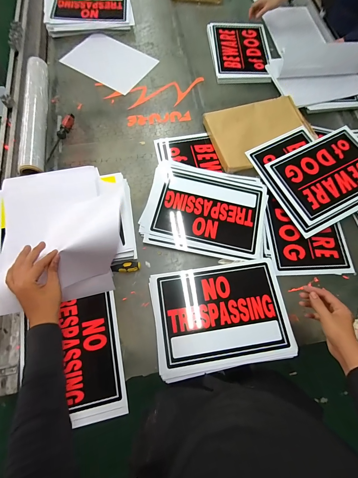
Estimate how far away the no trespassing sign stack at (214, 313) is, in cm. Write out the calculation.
Edge pixels: (155, 332), (287, 313)
Actual size ≈ 36.4 cm
Size in the image = sqrt((287 - 155)^2 + (332 - 313)^2) = 133 px
Focal length ≈ 230 px
Distance = focal length * actual size / size in the image = 230 * 36.4 / 133 = 62.9 cm
